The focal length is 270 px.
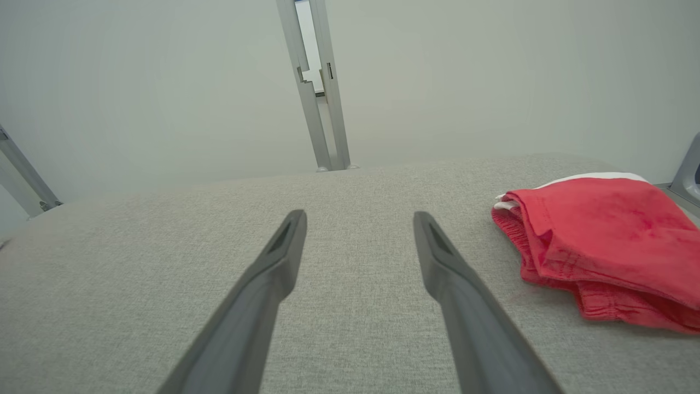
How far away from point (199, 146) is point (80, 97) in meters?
0.35

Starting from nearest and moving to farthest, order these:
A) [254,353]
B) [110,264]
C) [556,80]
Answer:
[254,353], [110,264], [556,80]

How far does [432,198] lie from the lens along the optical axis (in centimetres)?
32.8

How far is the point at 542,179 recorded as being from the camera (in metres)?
0.34

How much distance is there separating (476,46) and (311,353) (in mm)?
658

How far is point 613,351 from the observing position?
16.5 cm

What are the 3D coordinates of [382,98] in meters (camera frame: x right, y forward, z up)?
(0.080, 0.653, 0.238)

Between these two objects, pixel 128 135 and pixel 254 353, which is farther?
pixel 128 135

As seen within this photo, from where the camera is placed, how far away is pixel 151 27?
2.010ft

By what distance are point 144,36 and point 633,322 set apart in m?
0.94

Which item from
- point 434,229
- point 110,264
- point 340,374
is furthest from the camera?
point 110,264

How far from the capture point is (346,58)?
2.011 ft

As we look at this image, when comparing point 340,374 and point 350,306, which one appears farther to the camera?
point 350,306

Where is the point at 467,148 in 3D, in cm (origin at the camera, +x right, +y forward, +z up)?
(30.8, 70.0, 12.5)

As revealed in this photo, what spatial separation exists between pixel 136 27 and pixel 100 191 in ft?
1.89

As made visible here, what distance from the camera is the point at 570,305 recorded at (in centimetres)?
19.4

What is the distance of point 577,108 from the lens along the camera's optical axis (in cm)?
62.4

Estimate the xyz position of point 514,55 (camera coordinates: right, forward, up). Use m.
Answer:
(0.362, 0.580, 0.310)

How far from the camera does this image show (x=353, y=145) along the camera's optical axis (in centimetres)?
72.8

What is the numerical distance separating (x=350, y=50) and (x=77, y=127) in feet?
2.72

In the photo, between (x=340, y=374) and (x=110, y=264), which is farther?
(x=110, y=264)

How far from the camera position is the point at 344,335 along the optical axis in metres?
0.20

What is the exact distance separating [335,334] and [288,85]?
612 mm
